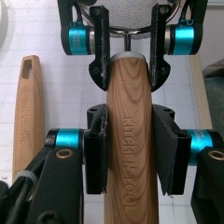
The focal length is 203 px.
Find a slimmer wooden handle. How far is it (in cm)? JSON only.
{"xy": [27, 121], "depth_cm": 15.2}
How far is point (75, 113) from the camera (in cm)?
17.4
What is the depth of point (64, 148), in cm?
6.6
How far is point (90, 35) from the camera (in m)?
0.101
